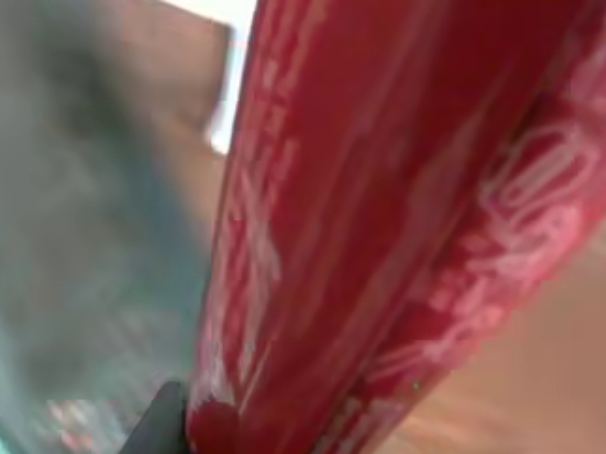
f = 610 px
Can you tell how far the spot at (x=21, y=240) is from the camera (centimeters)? 41.6 centimeters
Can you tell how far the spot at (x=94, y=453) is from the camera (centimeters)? 40.2 centimeters
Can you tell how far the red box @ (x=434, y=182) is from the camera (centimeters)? 5.3 centimeters
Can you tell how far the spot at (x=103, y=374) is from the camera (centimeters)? 42.0 centimeters
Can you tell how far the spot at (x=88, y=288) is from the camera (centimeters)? 43.2 centimeters
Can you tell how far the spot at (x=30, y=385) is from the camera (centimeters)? 39.3 centimeters
